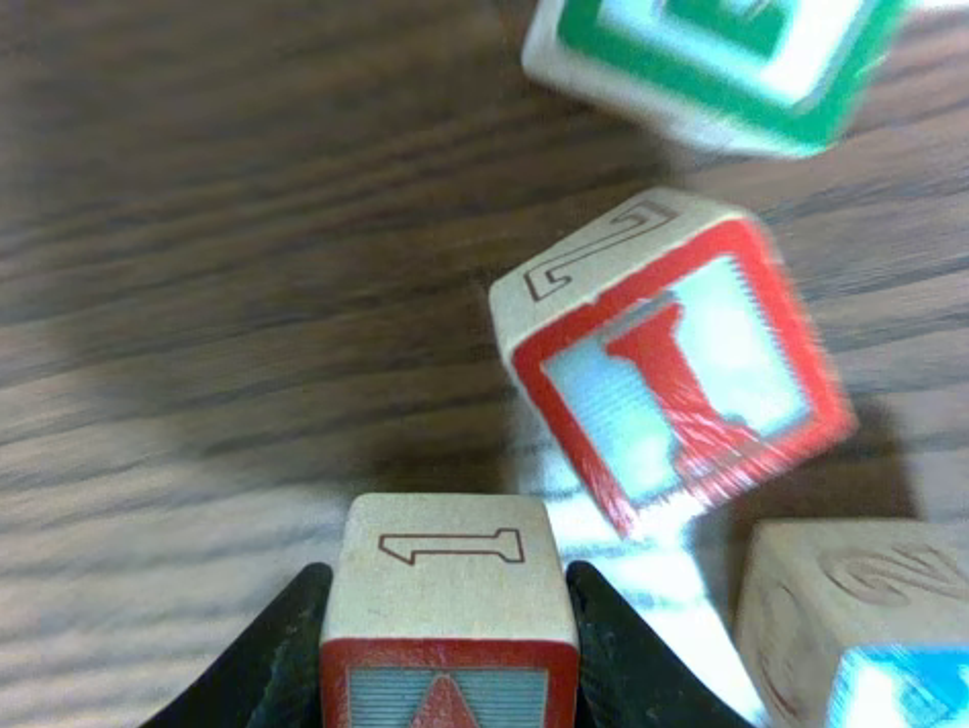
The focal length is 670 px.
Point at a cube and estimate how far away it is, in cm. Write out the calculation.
Position in the image: (448, 641)
Endpoints: (326, 615), (571, 615)
Apparent span = 571 - 326 = 245 px
Real span: about 2.8 cm
Distance from the camera = focal length * real span / apparent span = 670 * 2.8 / 245 = 7.7 cm
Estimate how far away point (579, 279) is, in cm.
7.5
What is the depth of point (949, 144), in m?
0.092
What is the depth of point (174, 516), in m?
0.115
